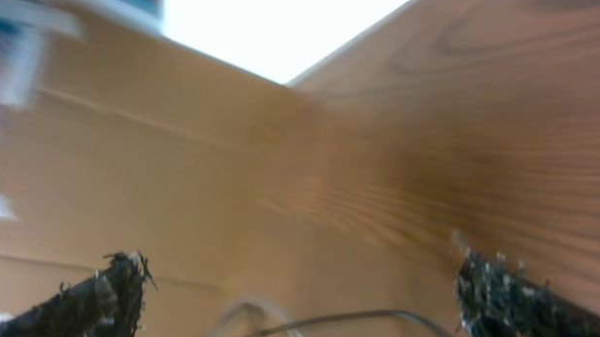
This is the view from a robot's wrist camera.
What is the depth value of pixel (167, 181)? 827 millimeters
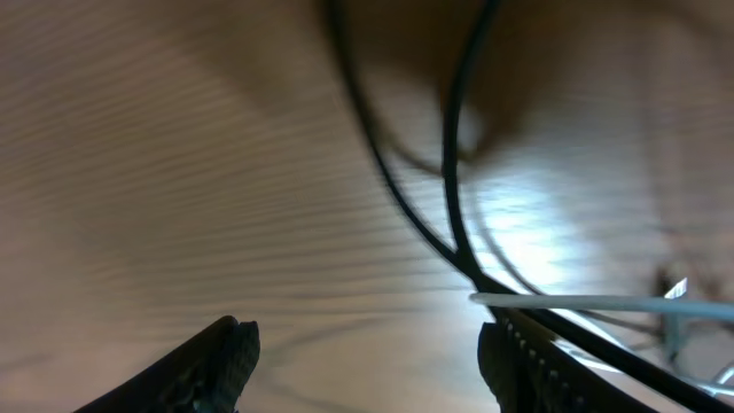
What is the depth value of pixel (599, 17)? 104 millimeters
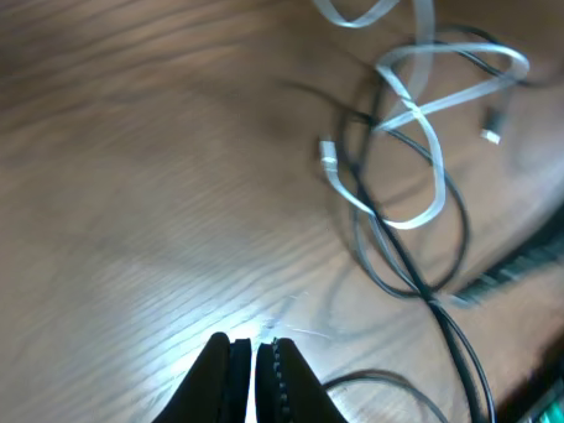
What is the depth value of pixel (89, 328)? 259 millimeters
